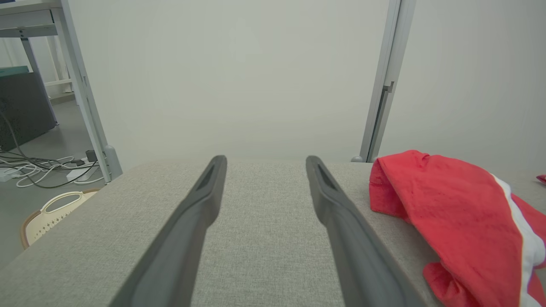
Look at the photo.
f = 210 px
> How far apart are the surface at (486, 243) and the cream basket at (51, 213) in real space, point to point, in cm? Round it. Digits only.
101
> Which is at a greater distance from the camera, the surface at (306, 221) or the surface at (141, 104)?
surface at (141, 104)
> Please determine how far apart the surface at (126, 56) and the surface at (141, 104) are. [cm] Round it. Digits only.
16
